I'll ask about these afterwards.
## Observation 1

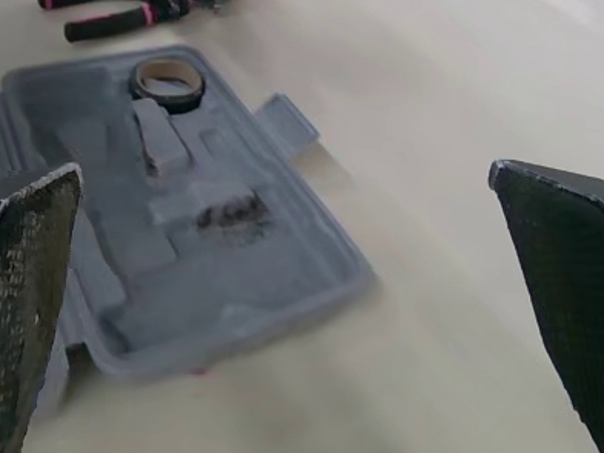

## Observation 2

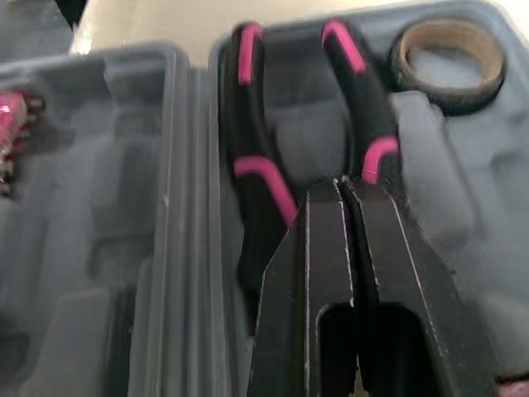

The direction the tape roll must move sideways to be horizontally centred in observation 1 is right.
